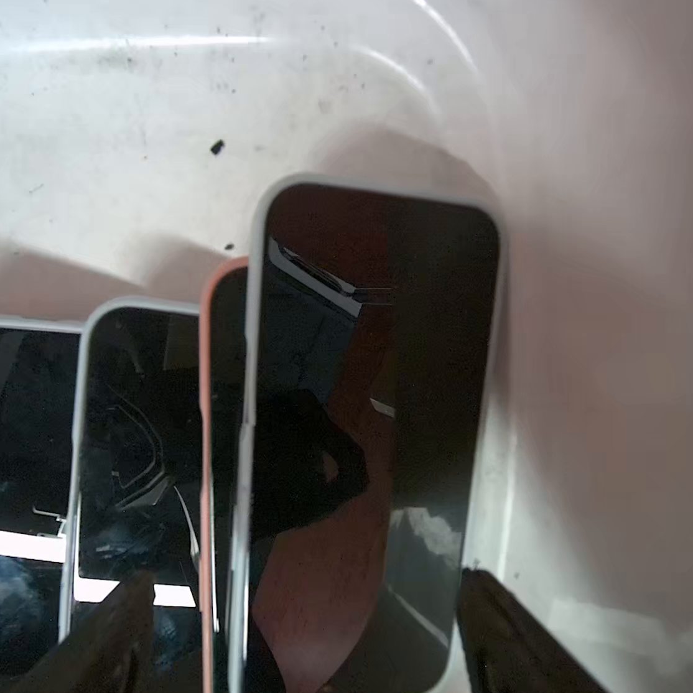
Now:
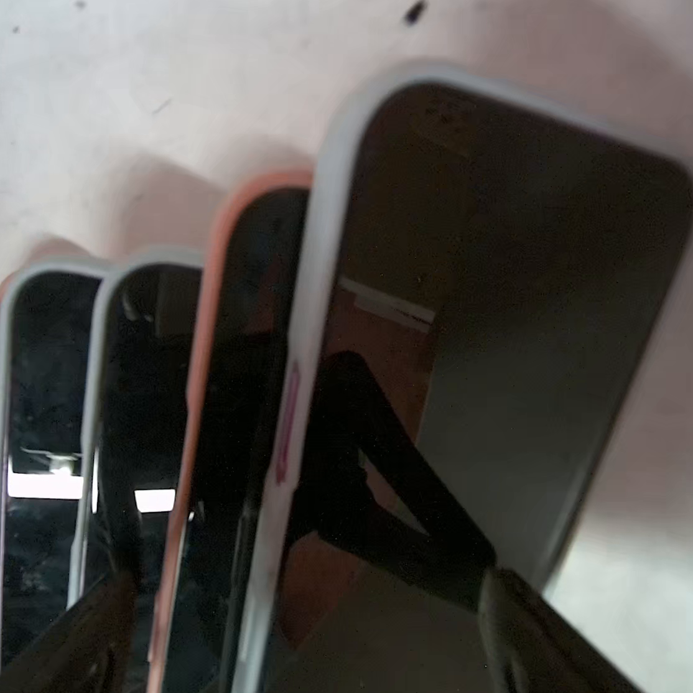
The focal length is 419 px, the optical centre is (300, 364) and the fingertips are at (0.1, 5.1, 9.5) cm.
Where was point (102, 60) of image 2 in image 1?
out of view
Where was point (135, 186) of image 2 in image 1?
[13, 246]
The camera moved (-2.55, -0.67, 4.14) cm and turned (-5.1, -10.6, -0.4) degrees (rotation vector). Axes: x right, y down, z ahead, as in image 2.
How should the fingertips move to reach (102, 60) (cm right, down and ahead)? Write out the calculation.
In image 1: out of view, so can't triangulate
Depth: about 10.8 cm
Right of the camera: about -5.1 cm
Down from the camera: about -7.3 cm
Offset = (right, down, depth) - fingertips = (-5.1, -7.3, 10.8) - (0.1, 5.1, 9.5) = (-5.2, -12.4, 1.3) cm
Would closing now pinch that exact spot? no
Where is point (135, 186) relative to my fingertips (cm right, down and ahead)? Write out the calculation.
In image 1: (13, 246)
Lens distortion: small
Without the rotation = (13, 246) rotated by (5.1, 10.6, 0.4) degrees = (110, 217)
Disparity in y = 217 - 186 = 31 px
Pixels from centre = 217 - 364 = -147 px
Depth = (focal length * move down - pixels from centre * move ahead) / disparity = (419 * (-0.67) - (-147) * 4.14) / 31 = (-280.73 - (-608.58)) / 31 = 327.85 / 31 = 10.6 cm
Right of the camera: about -4.2 cm
Down from the camera: about -4.2 cm
Offset = (right, down, depth) - fingertips = (-4.2, -4.2, 10.6) - (0.1, 5.1, 9.5) = (-4.3, -9.3, 1.1) cm
Would closing now pinch that exact spot? no
